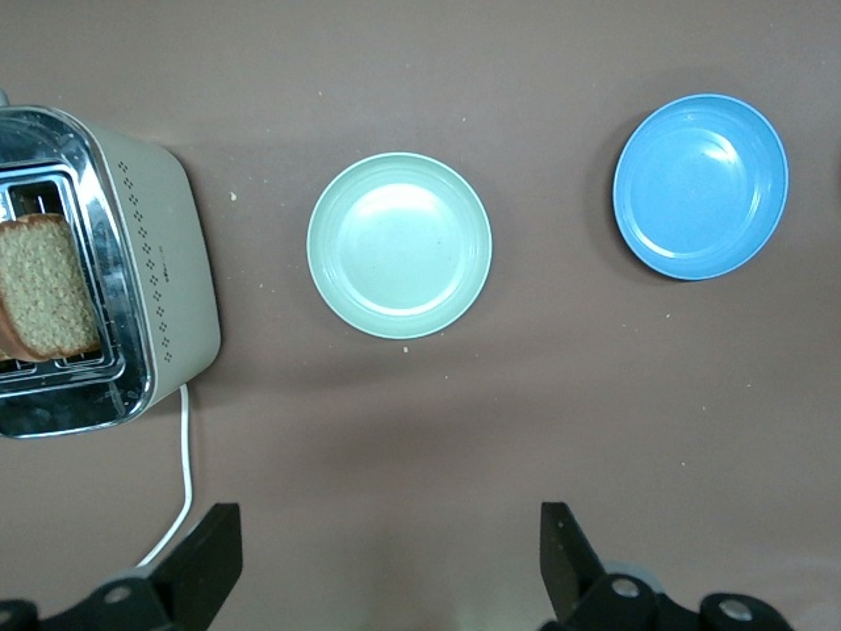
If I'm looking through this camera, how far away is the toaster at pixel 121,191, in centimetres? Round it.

39 cm

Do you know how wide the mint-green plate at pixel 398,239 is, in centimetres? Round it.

20 cm

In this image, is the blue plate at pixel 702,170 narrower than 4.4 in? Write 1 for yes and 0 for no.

0

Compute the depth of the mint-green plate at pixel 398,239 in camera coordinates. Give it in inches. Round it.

22 in

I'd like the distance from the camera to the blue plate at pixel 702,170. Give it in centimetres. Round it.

57 cm

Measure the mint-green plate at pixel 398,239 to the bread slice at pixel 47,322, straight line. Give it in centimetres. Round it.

33 cm

